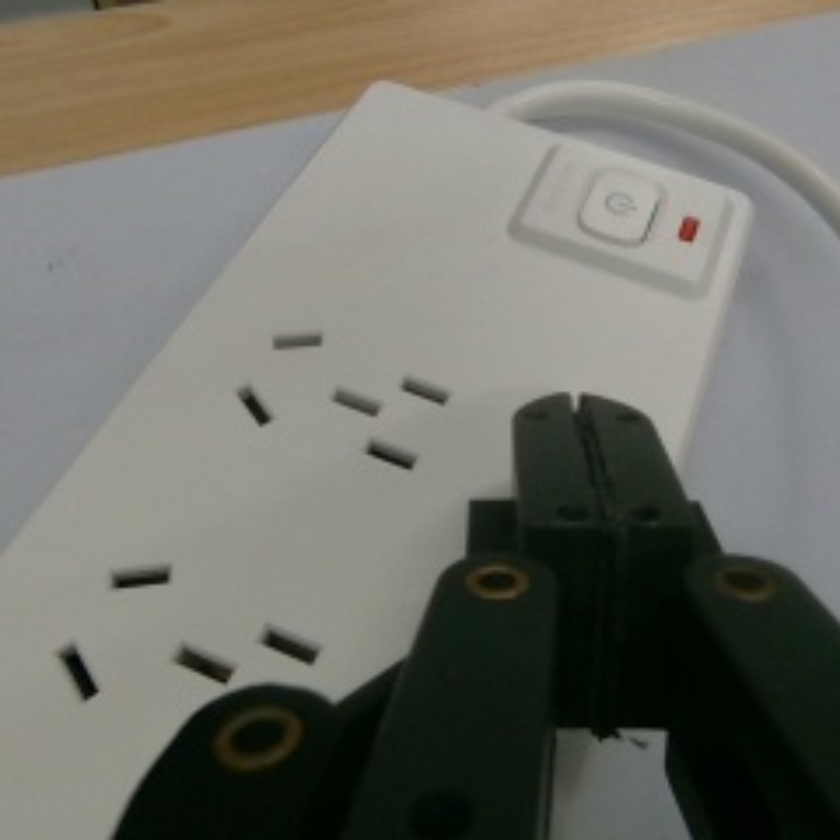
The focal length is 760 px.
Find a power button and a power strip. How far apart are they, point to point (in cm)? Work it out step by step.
Power button: pixel (617, 211), depth ≈ 14.4 cm
Power strip: pixel (484, 267), depth ≈ 13.8 cm
Gap across the image ≈ 2.8 cm
Depth gap = 14.4 − 13.8 = 0.6 cm
Total distance = √(gap across the image² + depth gap²) = √(2.8² + 0.6²) = 2.9 cm
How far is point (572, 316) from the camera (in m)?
0.134
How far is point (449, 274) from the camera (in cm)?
13.7
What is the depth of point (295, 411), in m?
0.120
